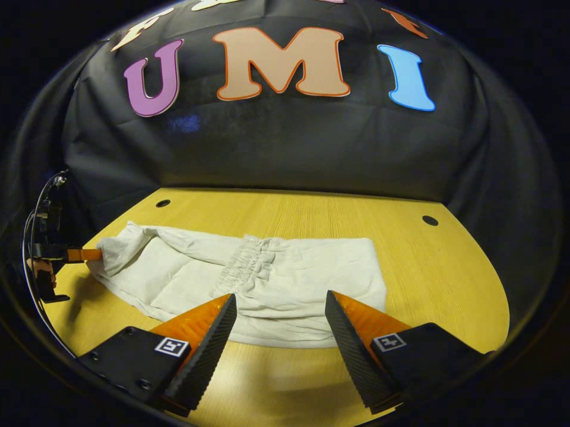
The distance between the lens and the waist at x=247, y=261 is 11.3 in.
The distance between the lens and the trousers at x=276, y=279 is 11.1 in.
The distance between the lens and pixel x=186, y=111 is 17.5 in.
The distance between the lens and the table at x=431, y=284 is 10.1 in.
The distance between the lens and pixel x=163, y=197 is 24.4 in.
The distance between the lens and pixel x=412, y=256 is 13.1 in.
